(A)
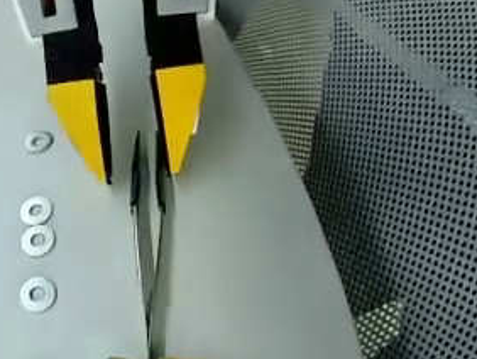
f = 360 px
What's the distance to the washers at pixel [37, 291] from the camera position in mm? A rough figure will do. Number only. 123
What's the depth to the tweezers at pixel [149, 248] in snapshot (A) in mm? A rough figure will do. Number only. 144
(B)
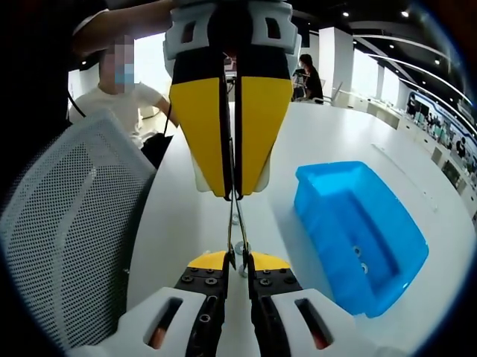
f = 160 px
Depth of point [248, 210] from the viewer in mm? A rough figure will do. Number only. 188
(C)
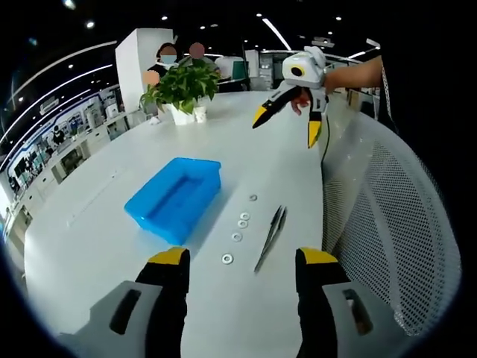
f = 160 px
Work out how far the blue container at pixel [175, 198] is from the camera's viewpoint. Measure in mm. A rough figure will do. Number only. 296
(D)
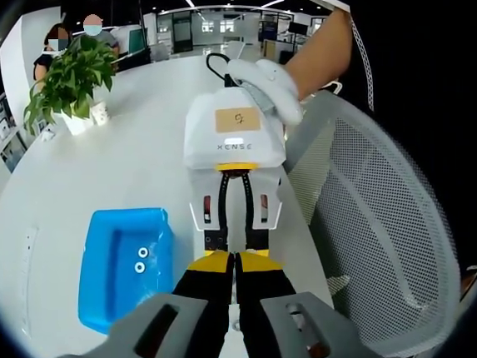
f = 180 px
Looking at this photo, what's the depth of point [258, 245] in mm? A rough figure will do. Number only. 163
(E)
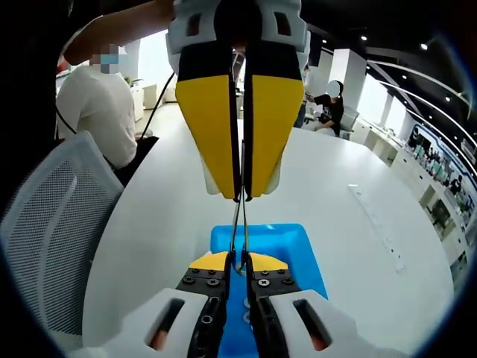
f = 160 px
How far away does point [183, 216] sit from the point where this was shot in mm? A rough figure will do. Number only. 246
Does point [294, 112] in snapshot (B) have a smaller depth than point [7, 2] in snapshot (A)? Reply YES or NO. NO
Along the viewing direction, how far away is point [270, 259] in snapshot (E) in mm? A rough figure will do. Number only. 94
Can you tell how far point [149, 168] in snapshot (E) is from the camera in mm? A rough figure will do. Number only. 334
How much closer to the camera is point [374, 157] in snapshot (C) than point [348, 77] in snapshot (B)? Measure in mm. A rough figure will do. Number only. 2455
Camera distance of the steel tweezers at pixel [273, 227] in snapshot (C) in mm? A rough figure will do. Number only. 231
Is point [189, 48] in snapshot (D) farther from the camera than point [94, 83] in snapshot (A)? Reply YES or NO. YES
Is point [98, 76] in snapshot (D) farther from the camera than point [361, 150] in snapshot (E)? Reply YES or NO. NO
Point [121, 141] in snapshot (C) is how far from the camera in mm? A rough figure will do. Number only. 705
